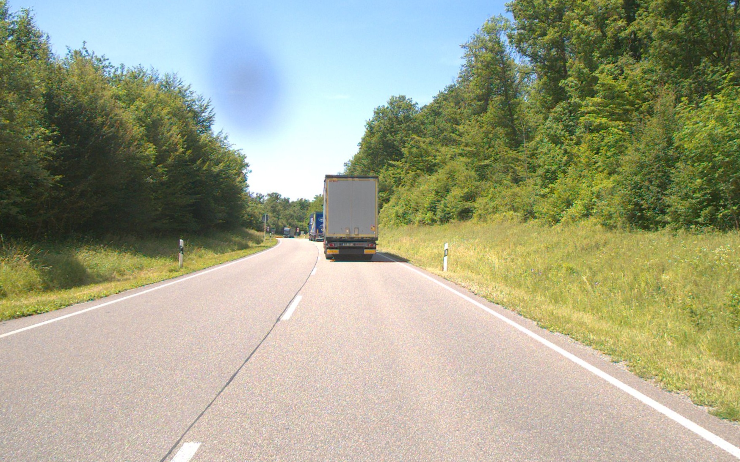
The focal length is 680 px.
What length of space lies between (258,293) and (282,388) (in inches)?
389

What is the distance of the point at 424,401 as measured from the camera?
6.15 m

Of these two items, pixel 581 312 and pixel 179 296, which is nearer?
pixel 581 312

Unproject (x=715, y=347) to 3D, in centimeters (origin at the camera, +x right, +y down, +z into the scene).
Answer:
(477, 153, 943)

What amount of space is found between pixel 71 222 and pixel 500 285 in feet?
74.5

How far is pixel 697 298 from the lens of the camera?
13.3 meters

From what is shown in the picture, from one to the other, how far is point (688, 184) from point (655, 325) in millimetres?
10852

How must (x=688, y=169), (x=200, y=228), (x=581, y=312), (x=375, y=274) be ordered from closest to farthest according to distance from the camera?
(x=581, y=312) → (x=688, y=169) → (x=375, y=274) → (x=200, y=228)

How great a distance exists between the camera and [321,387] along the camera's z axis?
6654mm

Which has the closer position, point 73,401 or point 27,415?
point 27,415

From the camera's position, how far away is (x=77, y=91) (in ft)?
98.0

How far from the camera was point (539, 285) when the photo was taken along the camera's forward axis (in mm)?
18266

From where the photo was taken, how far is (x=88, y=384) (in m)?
6.71

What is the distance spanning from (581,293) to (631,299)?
1609mm

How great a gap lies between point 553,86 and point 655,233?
1063 inches

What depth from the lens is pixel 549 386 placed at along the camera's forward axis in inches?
267

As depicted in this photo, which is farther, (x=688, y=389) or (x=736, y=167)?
(x=736, y=167)

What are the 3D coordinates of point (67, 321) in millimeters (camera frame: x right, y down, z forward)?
(-5014, 1433, 11364)

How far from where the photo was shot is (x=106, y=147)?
30.6m

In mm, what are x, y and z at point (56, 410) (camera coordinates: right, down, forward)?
(-2640, 1438, 5757)

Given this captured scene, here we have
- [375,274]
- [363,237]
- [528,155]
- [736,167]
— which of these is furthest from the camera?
[528,155]

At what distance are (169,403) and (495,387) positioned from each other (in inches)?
120

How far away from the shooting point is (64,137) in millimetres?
28610
